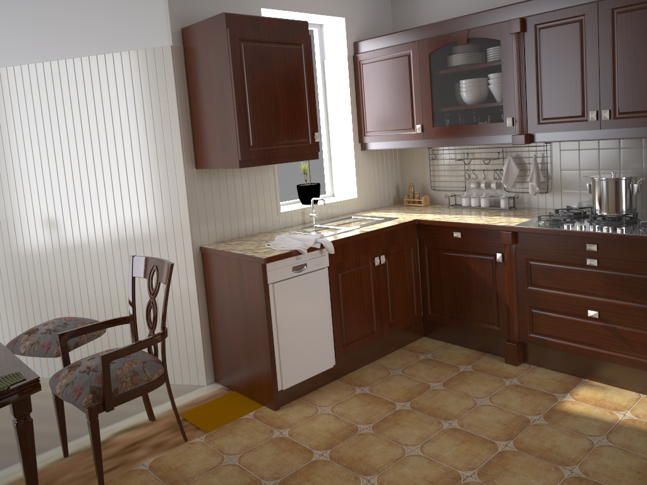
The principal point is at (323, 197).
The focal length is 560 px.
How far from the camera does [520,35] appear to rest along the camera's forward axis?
10.0 feet

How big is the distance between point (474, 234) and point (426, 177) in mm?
1001

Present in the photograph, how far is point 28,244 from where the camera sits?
346 cm

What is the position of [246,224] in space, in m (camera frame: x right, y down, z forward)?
(-0.47, 0.16, 3.42)

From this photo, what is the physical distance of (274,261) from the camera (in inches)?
110

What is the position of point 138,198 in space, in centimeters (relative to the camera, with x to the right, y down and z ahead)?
(-107, 0, 322)

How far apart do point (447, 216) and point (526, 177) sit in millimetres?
598

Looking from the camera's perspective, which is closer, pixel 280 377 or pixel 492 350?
pixel 280 377

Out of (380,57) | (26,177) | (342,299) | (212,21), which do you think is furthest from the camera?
(380,57)

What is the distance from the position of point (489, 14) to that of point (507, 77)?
39 cm

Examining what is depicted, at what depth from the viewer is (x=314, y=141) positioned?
317cm

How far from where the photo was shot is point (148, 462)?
8.20ft

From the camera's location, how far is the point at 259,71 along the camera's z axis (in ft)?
9.50

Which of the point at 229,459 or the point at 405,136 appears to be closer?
the point at 229,459

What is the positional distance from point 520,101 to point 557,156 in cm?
59

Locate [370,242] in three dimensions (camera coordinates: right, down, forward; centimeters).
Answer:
(28, 26, 333)

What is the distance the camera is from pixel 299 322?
2.95 meters

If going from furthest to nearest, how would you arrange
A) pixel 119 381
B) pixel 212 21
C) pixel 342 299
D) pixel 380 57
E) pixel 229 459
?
pixel 380 57 > pixel 342 299 > pixel 212 21 > pixel 229 459 > pixel 119 381

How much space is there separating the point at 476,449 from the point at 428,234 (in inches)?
56.7

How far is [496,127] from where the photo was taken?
325cm

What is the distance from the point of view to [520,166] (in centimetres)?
367

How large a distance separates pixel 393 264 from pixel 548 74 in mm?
1408

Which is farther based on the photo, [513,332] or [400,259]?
[400,259]
